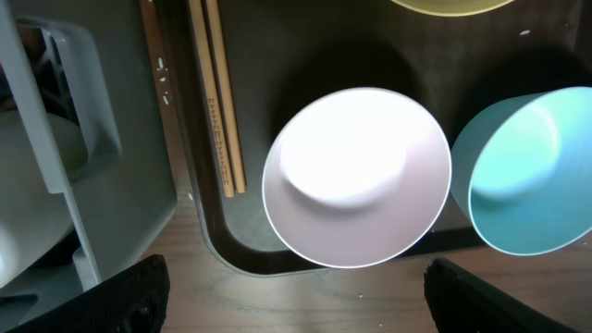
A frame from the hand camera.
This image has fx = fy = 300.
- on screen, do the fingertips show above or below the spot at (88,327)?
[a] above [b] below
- a
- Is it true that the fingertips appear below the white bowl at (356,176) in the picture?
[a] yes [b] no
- a
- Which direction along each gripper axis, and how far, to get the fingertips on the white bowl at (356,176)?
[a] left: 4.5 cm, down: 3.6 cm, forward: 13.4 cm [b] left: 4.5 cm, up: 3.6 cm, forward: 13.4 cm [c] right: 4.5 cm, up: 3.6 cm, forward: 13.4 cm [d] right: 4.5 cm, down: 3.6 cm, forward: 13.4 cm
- d
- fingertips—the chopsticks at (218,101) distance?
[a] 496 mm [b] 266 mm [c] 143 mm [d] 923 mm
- c
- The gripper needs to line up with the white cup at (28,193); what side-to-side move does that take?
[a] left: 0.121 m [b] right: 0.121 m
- a
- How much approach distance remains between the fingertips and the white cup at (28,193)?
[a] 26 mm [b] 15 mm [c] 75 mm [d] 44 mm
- d
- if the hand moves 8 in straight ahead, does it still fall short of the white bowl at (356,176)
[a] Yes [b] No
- b
